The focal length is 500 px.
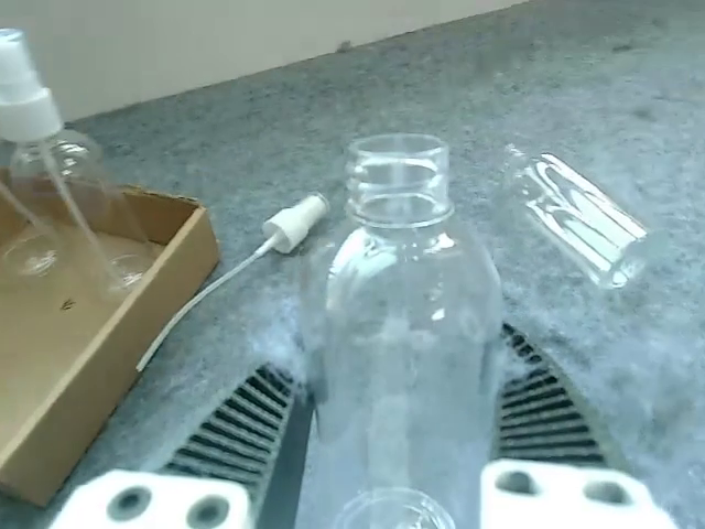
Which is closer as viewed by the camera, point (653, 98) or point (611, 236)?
point (611, 236)

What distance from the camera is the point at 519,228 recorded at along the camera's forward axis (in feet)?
1.00

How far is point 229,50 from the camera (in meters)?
0.43

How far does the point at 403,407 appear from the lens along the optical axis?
0.11 metres

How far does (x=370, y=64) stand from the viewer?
0.45 m

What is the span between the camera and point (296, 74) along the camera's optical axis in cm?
44.7

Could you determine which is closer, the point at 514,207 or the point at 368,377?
the point at 368,377

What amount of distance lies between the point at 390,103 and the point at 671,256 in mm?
232

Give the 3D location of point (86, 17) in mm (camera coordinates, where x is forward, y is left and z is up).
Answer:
(373, 199, 186)

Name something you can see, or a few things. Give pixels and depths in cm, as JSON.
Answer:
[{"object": "uncapped bottle", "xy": [402, 299], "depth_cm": 10.5}]

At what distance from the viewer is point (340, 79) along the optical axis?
43.6cm

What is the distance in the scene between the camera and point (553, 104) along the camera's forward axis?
39.4cm

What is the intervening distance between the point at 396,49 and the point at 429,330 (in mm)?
421

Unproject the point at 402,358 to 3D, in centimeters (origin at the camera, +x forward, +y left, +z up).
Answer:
(10.7, -1.1, -2.0)

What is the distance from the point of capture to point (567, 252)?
0.950 feet

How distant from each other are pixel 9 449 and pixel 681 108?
1.533 feet

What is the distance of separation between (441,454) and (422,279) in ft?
0.13

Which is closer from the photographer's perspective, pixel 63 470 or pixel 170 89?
pixel 63 470
